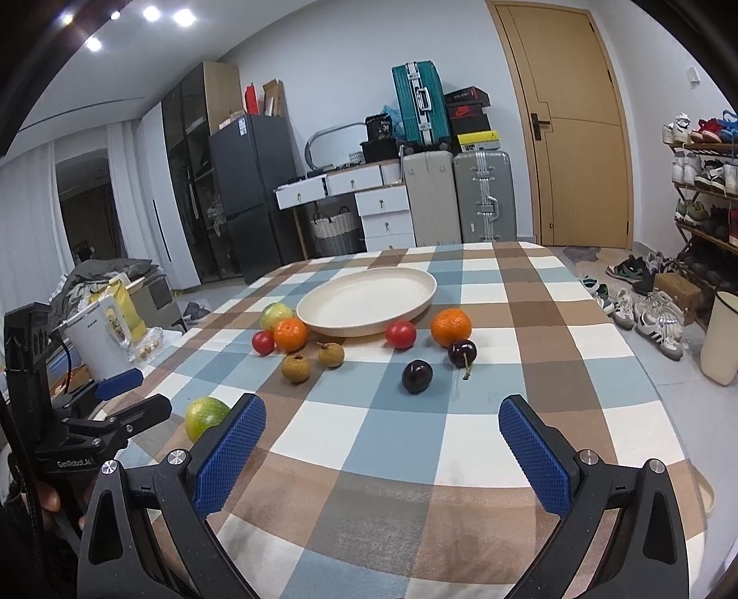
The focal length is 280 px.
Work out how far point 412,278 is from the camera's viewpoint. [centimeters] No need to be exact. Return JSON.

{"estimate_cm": 44}

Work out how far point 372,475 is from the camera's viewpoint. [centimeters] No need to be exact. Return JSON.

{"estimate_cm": 17}

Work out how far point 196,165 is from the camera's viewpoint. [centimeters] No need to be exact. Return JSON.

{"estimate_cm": 202}

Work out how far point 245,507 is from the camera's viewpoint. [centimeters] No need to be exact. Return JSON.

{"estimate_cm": 15}

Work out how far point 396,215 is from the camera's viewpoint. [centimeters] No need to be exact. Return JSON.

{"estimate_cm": 174}

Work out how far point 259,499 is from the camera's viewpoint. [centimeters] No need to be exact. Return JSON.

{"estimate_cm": 16}

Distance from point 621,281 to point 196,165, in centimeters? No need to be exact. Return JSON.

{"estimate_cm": 356}

